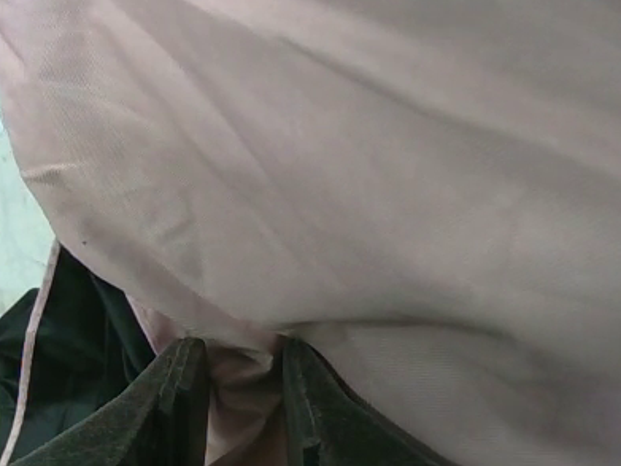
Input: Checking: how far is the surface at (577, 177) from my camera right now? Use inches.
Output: 5.0 in.
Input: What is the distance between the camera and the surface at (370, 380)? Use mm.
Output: 139 mm.
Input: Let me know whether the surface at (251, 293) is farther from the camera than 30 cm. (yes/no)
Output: No.
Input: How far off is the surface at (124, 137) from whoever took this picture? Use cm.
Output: 15.3 cm.
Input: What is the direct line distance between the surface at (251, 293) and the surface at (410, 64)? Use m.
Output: 0.055 m.
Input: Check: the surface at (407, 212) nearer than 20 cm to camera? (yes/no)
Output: Yes.
